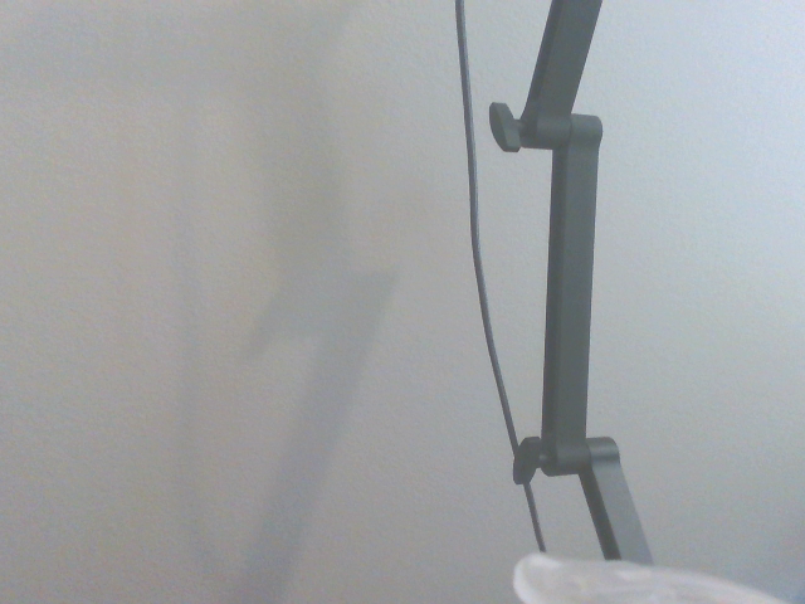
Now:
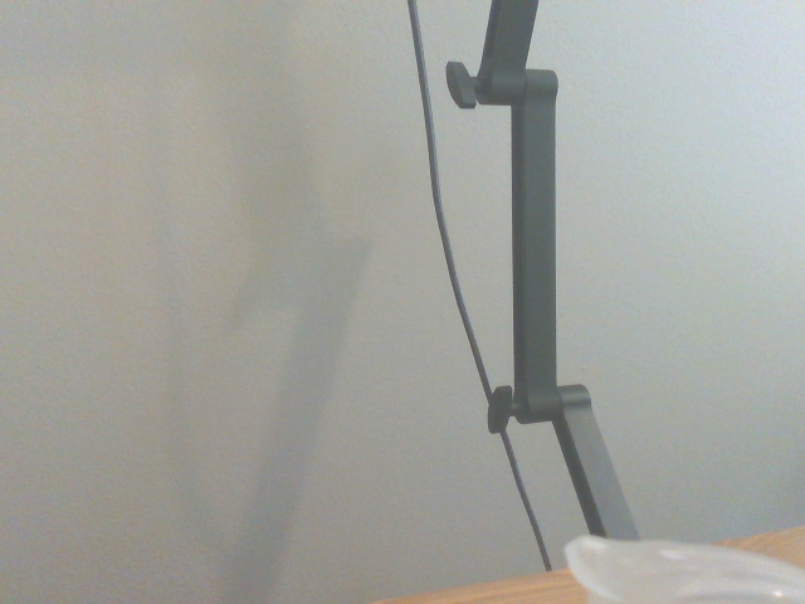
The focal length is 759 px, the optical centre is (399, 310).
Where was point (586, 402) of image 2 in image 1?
[615, 455]
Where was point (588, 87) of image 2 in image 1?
[624, 129]
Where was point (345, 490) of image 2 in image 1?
[354, 526]
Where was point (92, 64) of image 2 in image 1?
[125, 85]
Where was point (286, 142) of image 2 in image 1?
[317, 172]
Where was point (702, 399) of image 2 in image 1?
[718, 447]
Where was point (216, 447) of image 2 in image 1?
[226, 478]
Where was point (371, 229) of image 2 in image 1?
[398, 263]
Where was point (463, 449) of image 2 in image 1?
[476, 489]
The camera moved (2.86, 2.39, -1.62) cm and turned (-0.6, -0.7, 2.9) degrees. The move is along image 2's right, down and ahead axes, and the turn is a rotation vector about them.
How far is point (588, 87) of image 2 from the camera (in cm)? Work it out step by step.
Match in image 1: (624, 129)
Lens distortion: small
Without the rotation = (624, 129) rotated by (0.6, 0.7, -2.9) degrees = (625, 108)
Parallax in x = 625 - 588 = 37 px
Pixels from centre = 625 - 399 = 226 px
Depth = (focal length × move right - pixels from centre × move ahead) / parallax = (759 × 2.86 - 226 × (-1.62)) / 37 = (2170.74 - (-366.12)) / 37 = 2536.86 / 37 = 68.6 cm
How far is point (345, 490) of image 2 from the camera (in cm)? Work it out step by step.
Match in image 1: (354, 526)
Lens distortion: small
Without the rotation = (354, 526) rotated by (0.6, 0.7, -2.9) degrees = (374, 519)
Parallax in x = 374 - 345 = 29 px
Pixels from centre = 374 - 399 = -25 px
Depth = (focal length × move right - pixels from centre × move ahead) / parallax = (759 × 2.86 - (-25) × (-1.62)) / 29 = (2170.74 - 40.5) / 29 = 2130.24 / 29 = 73.5 cm
